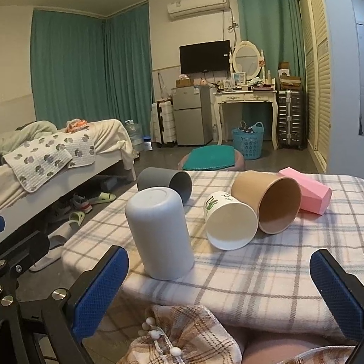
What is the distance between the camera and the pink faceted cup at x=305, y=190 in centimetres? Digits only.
31

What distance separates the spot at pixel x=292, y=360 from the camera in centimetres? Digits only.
13

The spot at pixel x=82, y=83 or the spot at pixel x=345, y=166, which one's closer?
spot at pixel x=345, y=166

